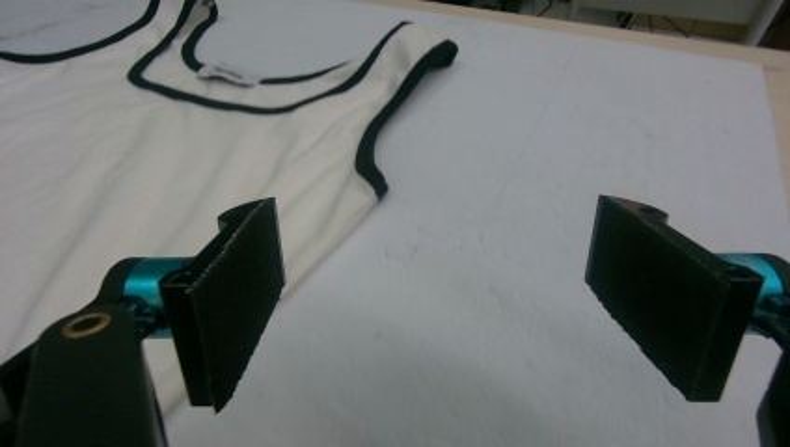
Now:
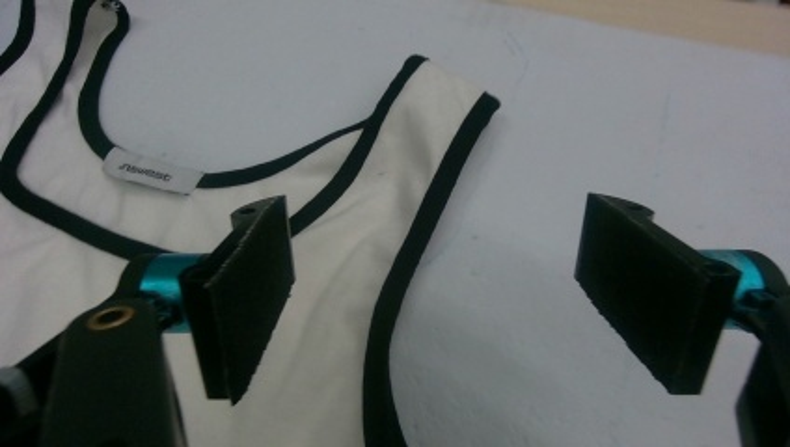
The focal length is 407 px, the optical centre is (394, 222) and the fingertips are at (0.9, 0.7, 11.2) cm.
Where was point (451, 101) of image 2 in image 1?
[427, 42]
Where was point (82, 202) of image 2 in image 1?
[183, 88]
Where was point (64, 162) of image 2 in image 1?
[171, 73]
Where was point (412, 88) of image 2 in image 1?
[402, 33]
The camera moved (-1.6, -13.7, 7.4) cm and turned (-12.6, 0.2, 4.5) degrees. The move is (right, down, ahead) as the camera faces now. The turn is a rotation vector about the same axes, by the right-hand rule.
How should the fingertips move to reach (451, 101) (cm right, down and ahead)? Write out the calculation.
In image 1: (427, 42)
Lens distortion: small
Without the rotation = (427, 42) rotated by (12.6, -0.2, -4.5) degrees = (410, -81)
Disparity in y = -81 − 101 = -182 px
Pixels from centre = -81 − 222 = -303 px
Depth = (focal length × move down − pixels from centre × move ahead) / disparity = (407 × (-13.7) − (-303) × 7.4) / (-182) = (-5575.9 − (-2242.2)) / (-182) = -3333.7 / (-182) = 18.3 cm
Right of the camera = (x − centre x) × depth / focal length = (451 − 394) × 18.3 / 407 = 2.6 cm
Down from the camera = (y − centre y) × depth / focal length = (101 − 222) × 18.3 / 407 = -5.4 cm
From the fingertips = (right, down, depth) − fingertips = (2.6, -5.4, 18.3) − (0.9, 0.7, 11.2) = (1.7, -6.1, 7.1) cm
Is that point where the fingertips would close? no
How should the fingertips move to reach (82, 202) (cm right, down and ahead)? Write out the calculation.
In image 1: (183, 88)
Lens distortion: small
Without the rotation = (183, 88) rotated by (12.6, -0.2, -4.5) degrees = (145, -1)
Disparity in y = -1 − 202 = -203 px
Pixels from centre = -1 − 222 = -223 px
Depth = (focal length × move down − pixels from centre × move ahead) / disparity = (407 × (-13.7) − (-223) × 7.4) / (-203) = (-5575.9 − (-1650.2)) / (-203) = -3925.7 / (-203) = 19.3 cm
Right of the camera = (x − centre x) × depth / focal length = (82 − 394) × 19.3 / 407 = -14.8 cm
Down from the camera = (y − centre y) × depth / focal length = (202 − 222) × 19.3 / 407 = -0.9 cm
From the fingertips = (right, down, depth) − fingertips = (-14.8, -0.9, 19.3) − (0.9, 0.7, 11.2) = (-15.7, -1.6, 8.1) cm
Is that point where the fingertips would close? no
